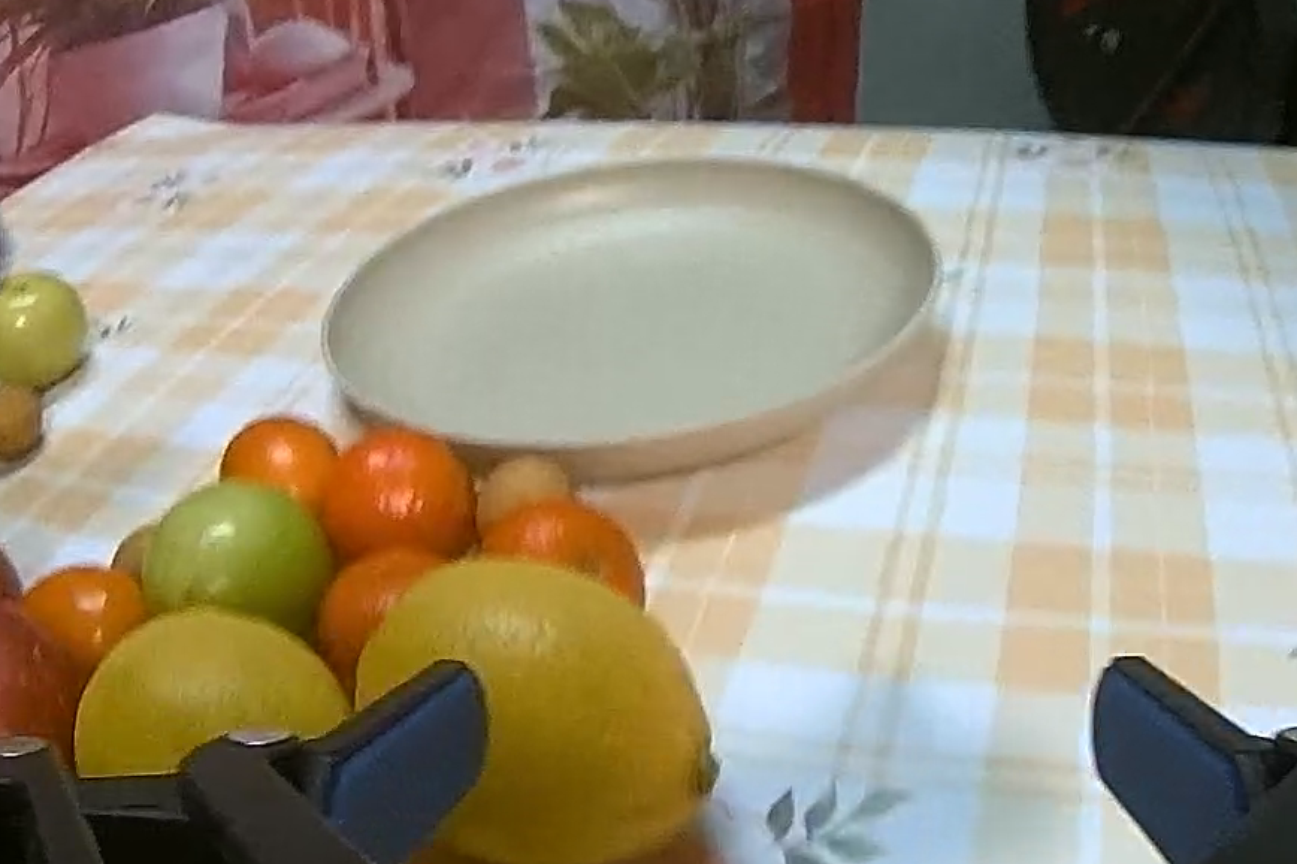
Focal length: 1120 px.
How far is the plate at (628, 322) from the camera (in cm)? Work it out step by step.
Physical size ≈ 19.1 cm
Opposite edges: (333, 372), (938, 267)
Size in pixels = √((938 − 333)² + (372 − 267)²) = 614 px
Depth = focal length × physical size ÷ size in pixels = 1120 × 19.1 ÷ 614 = 34.8 cm
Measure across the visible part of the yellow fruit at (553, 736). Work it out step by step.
Physical size ≈ 5.8 cm
Opposite edges: (454, 564), (623, 858)
Size in pixels = √((623 − 454)² + (858 − 564)²) = 339 px
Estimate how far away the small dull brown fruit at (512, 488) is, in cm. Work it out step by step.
Physical size ≈ 2.2 cm
Opposite edges: (477, 504), (560, 468)
Size in pixels = √((560 − 477)² + (504 − 468)²) = 90 px
Depth = focal length × physical size ÷ size in pixels = 1120 × 2.2 ÷ 90 = 27.4 cm
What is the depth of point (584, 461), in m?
0.275
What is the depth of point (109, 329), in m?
0.401
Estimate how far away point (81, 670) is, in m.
0.200
